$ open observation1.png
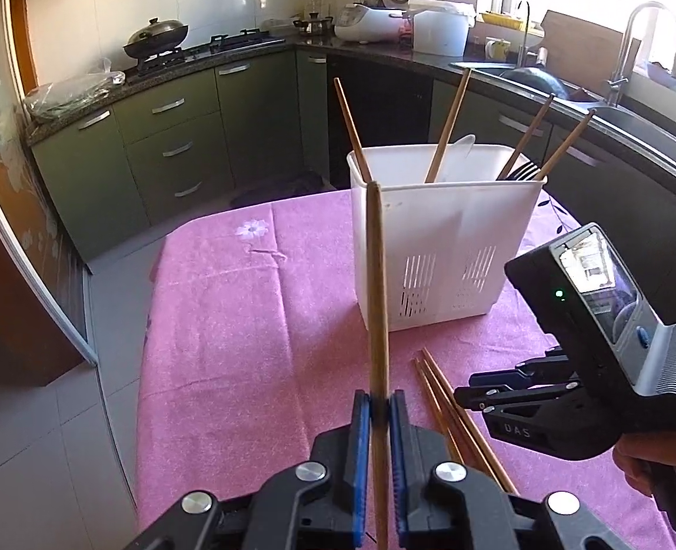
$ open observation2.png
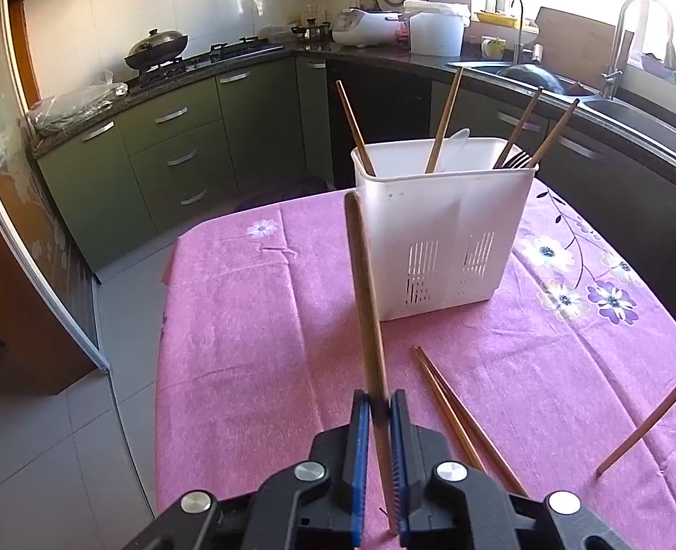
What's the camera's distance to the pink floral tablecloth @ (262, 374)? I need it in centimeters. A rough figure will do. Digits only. 32
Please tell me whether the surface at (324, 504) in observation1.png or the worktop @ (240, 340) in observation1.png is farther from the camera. worktop @ (240, 340) in observation1.png
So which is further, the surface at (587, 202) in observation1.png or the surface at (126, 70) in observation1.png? surface at (126, 70) in observation1.png
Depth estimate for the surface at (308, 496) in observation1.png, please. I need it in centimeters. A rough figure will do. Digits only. 7
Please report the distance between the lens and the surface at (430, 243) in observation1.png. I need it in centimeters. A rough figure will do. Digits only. 26
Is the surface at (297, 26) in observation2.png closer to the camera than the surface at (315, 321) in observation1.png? No.
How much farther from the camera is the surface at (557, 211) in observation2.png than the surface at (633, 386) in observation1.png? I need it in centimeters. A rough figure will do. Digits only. 36
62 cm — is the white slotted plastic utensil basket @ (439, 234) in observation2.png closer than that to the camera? Yes.
